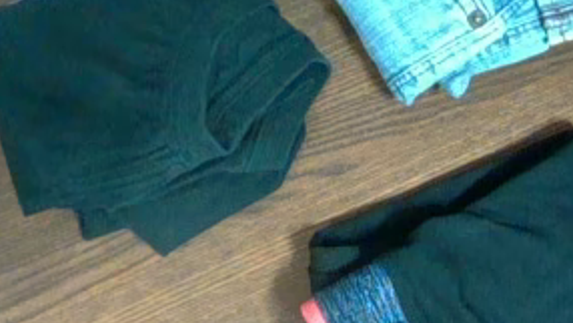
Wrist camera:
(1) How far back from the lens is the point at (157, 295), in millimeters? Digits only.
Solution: 365
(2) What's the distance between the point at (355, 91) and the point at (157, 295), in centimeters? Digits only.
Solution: 15.7
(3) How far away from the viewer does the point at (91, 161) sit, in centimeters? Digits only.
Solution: 35.1
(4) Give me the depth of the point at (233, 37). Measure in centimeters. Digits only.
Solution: 35.7
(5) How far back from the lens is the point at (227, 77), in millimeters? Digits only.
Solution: 350
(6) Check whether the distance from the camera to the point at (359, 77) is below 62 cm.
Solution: yes
